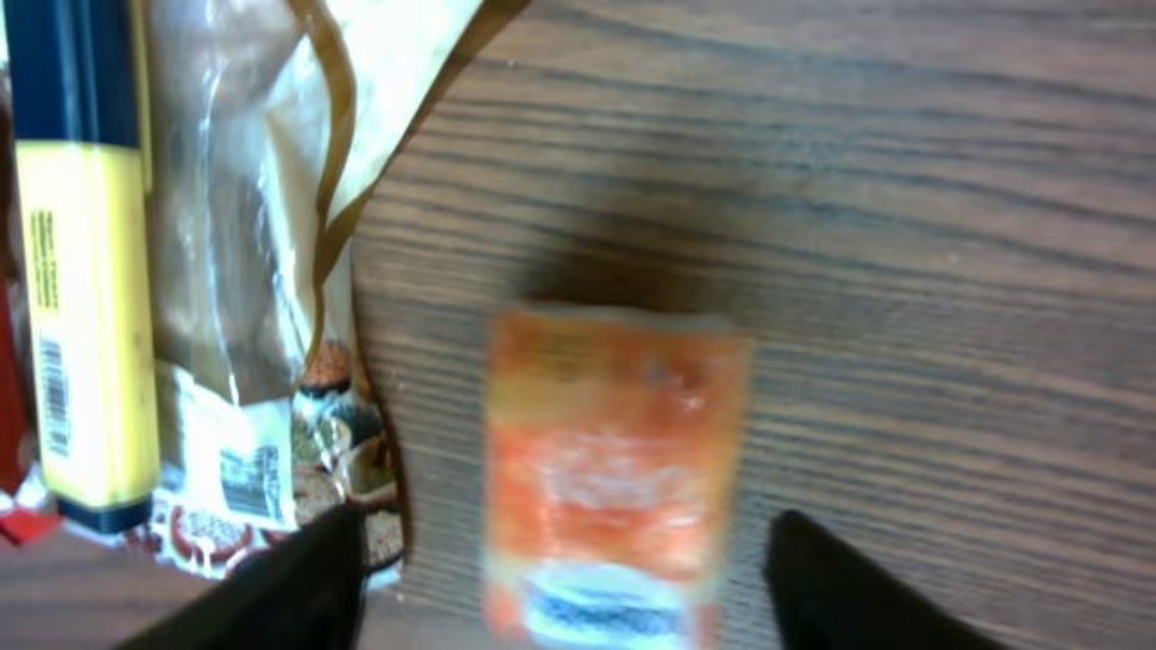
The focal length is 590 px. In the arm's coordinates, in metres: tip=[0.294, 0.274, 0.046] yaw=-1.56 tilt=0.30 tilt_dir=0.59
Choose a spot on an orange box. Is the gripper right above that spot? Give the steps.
Orange box: at (616, 408)
Going straight down, the gripper lands at: (597, 461)
Offset right in the picture ≈ 0.004 m
Offset up in the picture ≈ 0.012 m
Picture right, in the arm's axes = (cos(yaw), sin(yaw)) = (cos(-1.56), sin(-1.56)) = (0.011, -1.000)
Picture up, in the arm's axes = (-sin(yaw), cos(yaw)) = (1.000, 0.011)
Move = offset right × picture right + offset up × picture up = 0.004 × (0.011, -1.000) + 0.012 × (1.000, 0.011) = (0.012, -0.004) m
Target = tip + move = (0.294, 0.274) + (0.012, -0.004) = (0.306, 0.270) m
Length of the move = √(0.012² + (-0.004)²) = 0.013 m
Lined up (within 0.02 m)? 0.013 < 0.02, so yes
